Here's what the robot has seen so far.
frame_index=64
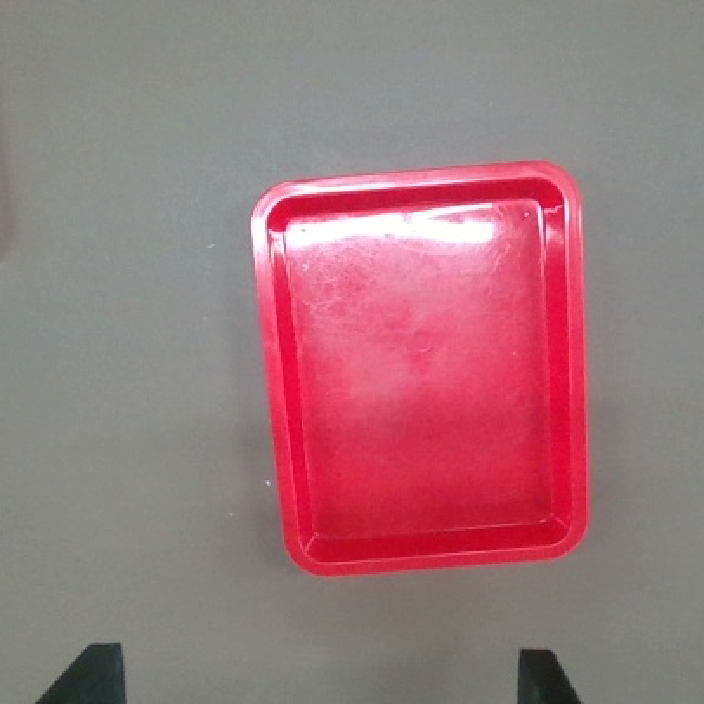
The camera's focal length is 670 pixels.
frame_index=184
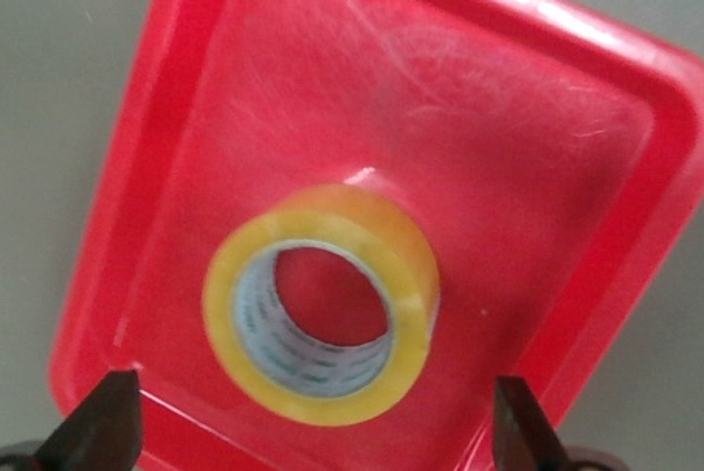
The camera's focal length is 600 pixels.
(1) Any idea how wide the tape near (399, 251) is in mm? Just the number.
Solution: 118
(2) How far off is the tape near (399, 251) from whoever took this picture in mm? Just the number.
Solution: 269
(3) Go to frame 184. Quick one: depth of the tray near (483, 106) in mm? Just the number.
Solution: 291
